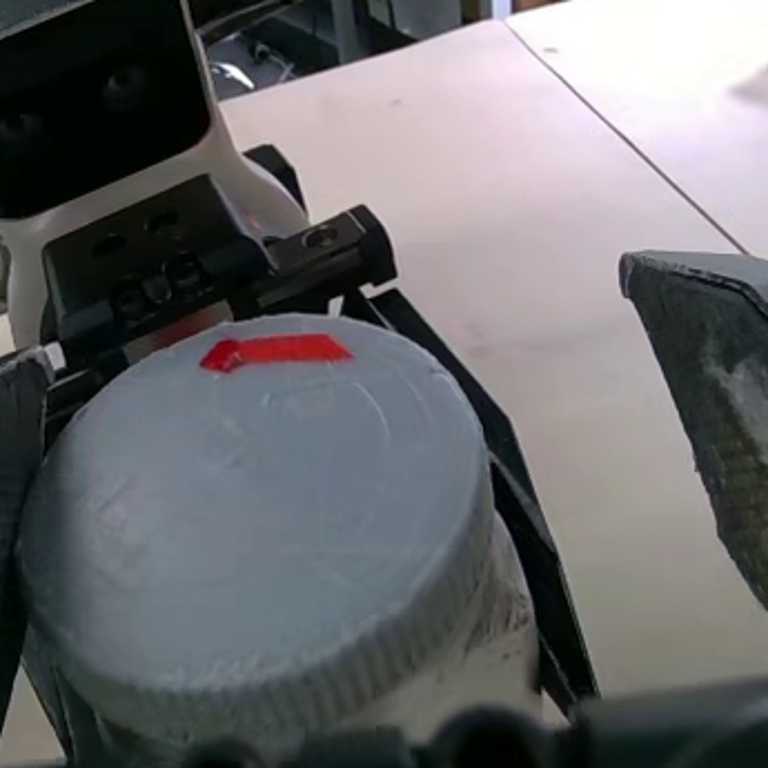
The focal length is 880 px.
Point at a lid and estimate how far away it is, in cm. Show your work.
Pixel: (257, 530)
Edge pixels: (23, 547), (489, 509)
Apparent size = sqrt((489 - 23)^2 + (547 - 509)^2) = 468 px
True size ≈ 4.4 cm
Distance from the camera = focal length * true size / apparent size = 880 * 4.4 / 468 = 8.3 cm
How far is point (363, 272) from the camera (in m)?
0.156
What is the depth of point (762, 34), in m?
0.540
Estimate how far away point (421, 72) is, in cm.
63.2
